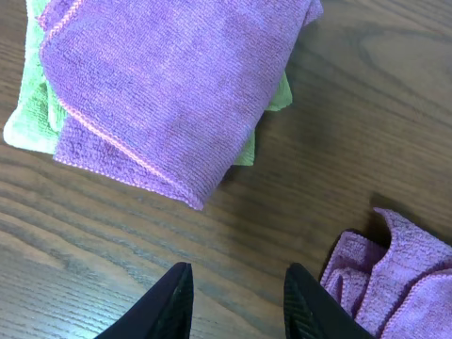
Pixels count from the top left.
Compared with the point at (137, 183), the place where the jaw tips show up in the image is lower.
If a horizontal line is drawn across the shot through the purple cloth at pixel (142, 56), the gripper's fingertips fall below it.
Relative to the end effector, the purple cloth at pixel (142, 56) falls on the left.
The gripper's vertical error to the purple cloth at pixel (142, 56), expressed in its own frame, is 5.5 cm up.
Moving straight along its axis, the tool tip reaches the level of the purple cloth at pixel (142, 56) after 10.4 cm.
